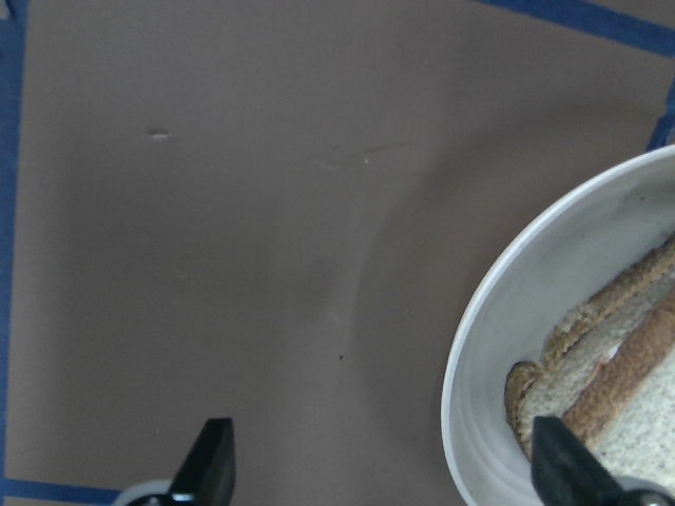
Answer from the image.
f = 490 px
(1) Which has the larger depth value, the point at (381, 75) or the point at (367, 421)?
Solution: Probably the point at (367, 421).
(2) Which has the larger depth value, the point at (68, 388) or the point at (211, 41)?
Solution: Probably the point at (68, 388).
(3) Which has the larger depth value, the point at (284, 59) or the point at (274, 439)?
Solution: Probably the point at (274, 439).
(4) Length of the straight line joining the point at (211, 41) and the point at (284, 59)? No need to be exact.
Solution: Best guess: 2 cm.
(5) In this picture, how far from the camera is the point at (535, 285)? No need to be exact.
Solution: The point at (535, 285) sits about 19 cm away.
